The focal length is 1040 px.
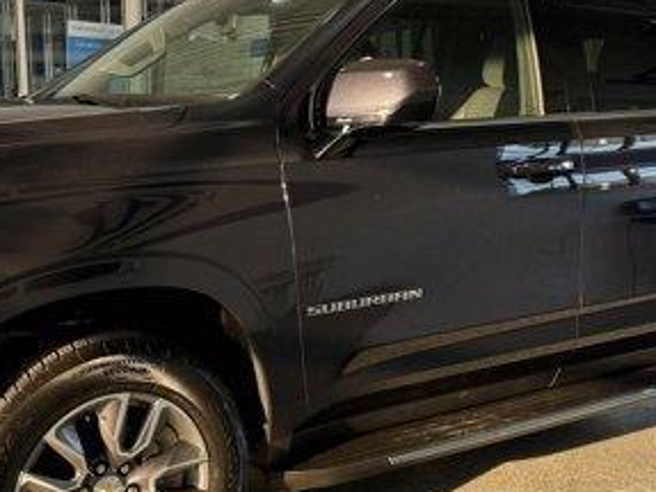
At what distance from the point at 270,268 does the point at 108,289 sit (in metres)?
0.46

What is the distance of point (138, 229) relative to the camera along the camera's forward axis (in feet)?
8.58

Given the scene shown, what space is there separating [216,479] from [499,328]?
109 centimetres

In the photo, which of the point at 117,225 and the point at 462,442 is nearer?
the point at 117,225

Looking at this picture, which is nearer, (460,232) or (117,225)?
(117,225)

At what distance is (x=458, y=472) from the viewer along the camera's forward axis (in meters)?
4.04

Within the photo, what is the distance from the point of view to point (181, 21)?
393 cm

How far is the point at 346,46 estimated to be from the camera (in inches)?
122

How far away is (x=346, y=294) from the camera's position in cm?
298

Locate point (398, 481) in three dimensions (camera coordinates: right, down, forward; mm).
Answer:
(270, 900, 3957)

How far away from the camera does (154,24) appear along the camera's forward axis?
411 cm

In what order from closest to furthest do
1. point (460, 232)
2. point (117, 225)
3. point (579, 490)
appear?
1. point (117, 225)
2. point (460, 232)
3. point (579, 490)

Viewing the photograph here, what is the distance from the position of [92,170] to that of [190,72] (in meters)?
0.94

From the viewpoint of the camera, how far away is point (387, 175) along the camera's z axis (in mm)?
3058

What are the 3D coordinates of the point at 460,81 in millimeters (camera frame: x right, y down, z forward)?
(436, -541, 3475)

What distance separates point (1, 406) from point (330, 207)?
104cm

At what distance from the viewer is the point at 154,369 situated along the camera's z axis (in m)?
2.67

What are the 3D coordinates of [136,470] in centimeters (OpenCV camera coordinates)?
(-51, 59, 271)

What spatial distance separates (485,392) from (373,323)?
59 cm

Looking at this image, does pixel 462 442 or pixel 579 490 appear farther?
pixel 579 490

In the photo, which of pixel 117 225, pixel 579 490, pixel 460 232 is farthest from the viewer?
pixel 579 490

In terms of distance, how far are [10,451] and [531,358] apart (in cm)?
178

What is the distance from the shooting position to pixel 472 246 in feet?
10.7
